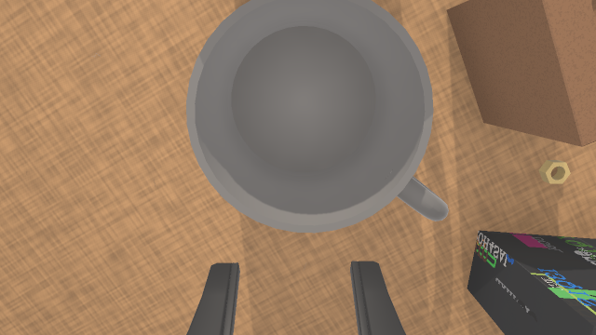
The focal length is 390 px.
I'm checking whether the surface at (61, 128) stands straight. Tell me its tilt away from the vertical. 90 deg
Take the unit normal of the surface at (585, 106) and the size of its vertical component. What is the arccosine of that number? 0 deg
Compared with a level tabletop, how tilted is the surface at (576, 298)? 90 deg
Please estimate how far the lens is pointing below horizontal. 77 deg
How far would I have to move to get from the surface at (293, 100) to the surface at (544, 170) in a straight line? 15.1 cm
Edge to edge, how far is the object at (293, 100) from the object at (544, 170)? 8.2 cm
